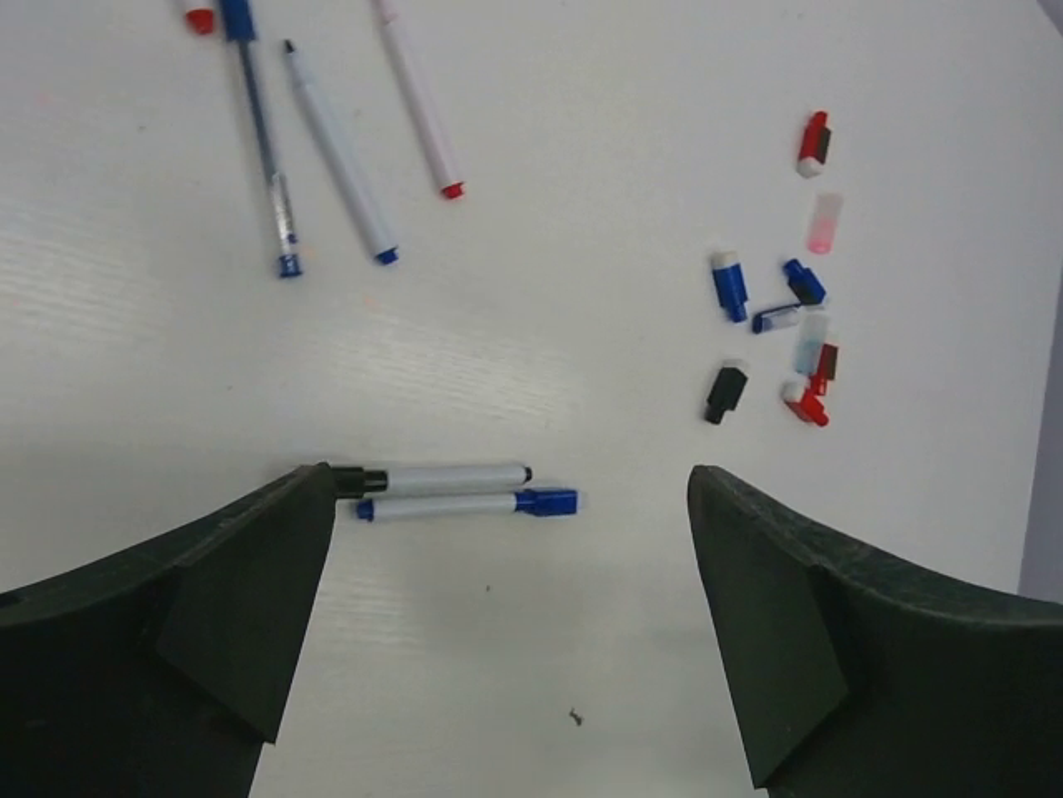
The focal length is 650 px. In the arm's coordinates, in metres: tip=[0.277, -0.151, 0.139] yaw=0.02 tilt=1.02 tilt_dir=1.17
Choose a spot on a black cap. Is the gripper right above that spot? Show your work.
Black cap: pixel (349, 479)
Spot straight below the gripper: (340, 449)
Error right in the picture ≈ 0.001 m
Error up in the picture ≈ -0.011 m
Picture right, in the arm's axes = (cos(yaw), sin(yaw)) = (cos(0.02), sin(0.02)) = (1.000, 0.020)
Picture up, in the arm's axes = (-sin(yaw), cos(yaw)) = (-0.020, 1.000)
Move = error right * picture right + error up * picture up = 0.001 * (1.000, 0.020) + (-0.011) * (-0.020, 1.000) = (0.001, -0.011) m
New position = tip + move = (0.277, -0.151) + (0.001, -0.011) = (0.278, -0.162) m
Length of the move = sqrt(0.001^2 + (-0.011)^2) = 0.011 m
Lined up (within 0.02 m)? 0.011 < 0.02, so yes
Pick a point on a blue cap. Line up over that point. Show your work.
Blue cap: pixel (552, 499)
Spot straight below the gripper: (340, 449)
Error right in the picture ≈ 0.095 m
Error up in the picture ≈ -0.027 m
Picture right, in the arm's axes = (cos(yaw), sin(yaw)) = (cos(0.02), sin(0.02)) = (1.000, 0.020)
Picture up, in the arm's axes = (-sin(yaw), cos(yaw)) = (-0.020, 1.000)
Move = error right * picture right + error up * picture up = 0.095 * (1.000, 0.020) + (-0.027) * (-0.020, 1.000) = (0.096, -0.025) m
New position = tip + move = (0.277, -0.151) + (0.096, -0.025) = (0.373, -0.176) m
Length of the move = sqrt(0.096^2 + (-0.025)^2) = 0.099 m
Lined up before the move (within 0.02 m)? 0.099 >= 0.02, so no
